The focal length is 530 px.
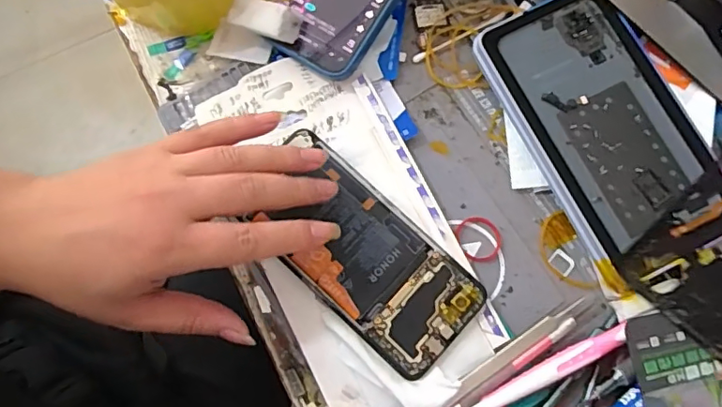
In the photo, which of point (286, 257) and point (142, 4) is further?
point (142, 4)

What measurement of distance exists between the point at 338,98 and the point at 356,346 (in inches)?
6.49

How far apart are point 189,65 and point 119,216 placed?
16.2cm

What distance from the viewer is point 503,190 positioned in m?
0.361

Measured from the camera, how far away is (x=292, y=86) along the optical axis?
1.201ft

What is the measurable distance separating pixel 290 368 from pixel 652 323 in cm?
21.7

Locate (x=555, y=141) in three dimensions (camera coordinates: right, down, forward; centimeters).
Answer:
(12.7, -4.1, 34.7)

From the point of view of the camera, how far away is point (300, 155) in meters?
0.307

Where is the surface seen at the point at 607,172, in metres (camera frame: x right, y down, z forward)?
(0.157, -0.020, 0.338)

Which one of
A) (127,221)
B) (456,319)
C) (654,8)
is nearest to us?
(127,221)

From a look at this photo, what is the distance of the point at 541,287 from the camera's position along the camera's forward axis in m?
0.350

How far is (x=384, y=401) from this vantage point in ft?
1.051

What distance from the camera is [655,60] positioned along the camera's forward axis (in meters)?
0.363

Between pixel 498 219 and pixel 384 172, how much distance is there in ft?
0.273

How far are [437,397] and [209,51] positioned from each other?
0.278 m

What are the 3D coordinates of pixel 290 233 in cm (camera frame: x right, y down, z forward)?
(-3.8, 1.6, 28.2)

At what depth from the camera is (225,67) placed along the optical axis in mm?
374

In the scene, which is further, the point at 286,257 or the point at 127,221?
the point at 286,257

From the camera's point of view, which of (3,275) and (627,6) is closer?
(3,275)

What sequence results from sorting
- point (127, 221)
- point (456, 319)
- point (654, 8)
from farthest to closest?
1. point (654, 8)
2. point (456, 319)
3. point (127, 221)

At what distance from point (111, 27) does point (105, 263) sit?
1.109 metres

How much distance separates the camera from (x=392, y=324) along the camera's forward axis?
32.6cm

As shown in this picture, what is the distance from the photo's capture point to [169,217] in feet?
0.852
